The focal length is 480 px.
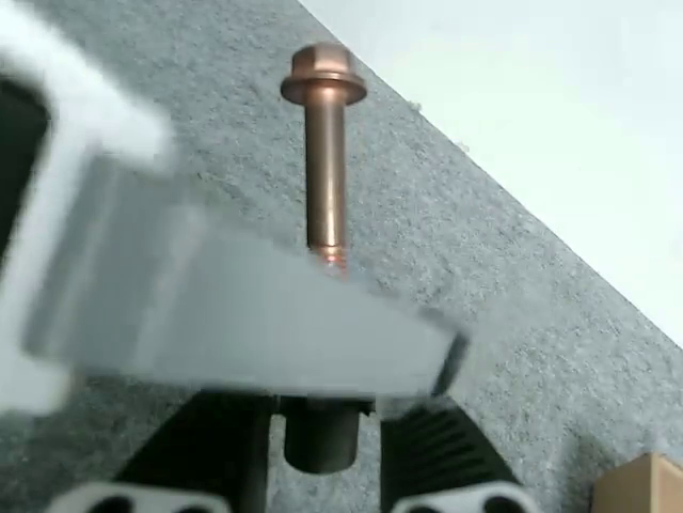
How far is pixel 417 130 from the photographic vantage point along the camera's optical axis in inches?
17.57

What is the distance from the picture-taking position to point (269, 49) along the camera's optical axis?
1.355 feet

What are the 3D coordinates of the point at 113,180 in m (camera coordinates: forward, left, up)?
(0.056, 0.028, 0.009)

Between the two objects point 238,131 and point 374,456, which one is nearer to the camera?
point 374,456

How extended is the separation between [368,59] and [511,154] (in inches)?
6.91

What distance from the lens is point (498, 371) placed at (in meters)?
0.283

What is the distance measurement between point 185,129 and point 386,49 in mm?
262

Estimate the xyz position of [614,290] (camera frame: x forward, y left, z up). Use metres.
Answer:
(0.421, -0.227, -0.029)

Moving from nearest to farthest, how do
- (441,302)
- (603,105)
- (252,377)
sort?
(252,377) → (441,302) → (603,105)

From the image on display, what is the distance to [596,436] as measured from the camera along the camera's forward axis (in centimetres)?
28.7

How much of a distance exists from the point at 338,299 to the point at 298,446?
5.1 cm

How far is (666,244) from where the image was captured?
39.1 cm

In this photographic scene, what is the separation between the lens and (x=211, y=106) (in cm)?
32.2

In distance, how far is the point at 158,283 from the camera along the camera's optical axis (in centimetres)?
5.5

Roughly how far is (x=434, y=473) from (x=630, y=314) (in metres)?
0.391

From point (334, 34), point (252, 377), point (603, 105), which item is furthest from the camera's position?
point (334, 34)

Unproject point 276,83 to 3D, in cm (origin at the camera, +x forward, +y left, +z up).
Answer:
(38.1, 6.1, 13.7)

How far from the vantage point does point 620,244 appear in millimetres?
412

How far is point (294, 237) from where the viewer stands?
0.904 feet

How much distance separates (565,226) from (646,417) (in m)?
0.175

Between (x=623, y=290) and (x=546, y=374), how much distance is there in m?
0.171

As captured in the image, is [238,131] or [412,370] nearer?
[412,370]

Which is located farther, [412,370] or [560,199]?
[560,199]
